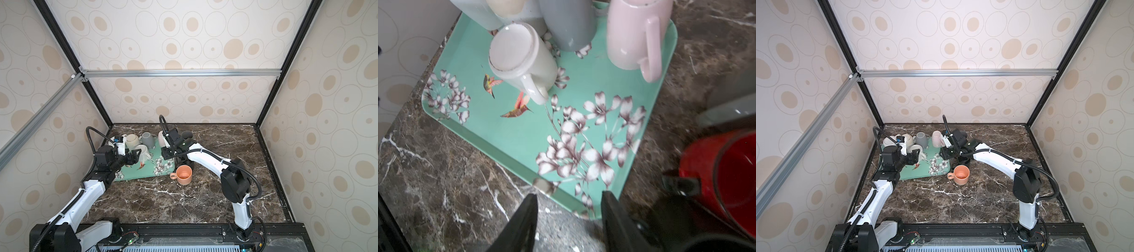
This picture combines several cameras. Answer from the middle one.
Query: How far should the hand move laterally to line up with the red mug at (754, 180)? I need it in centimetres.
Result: right: 21.9 cm
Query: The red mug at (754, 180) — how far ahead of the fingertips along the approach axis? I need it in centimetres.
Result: 6.4 cm
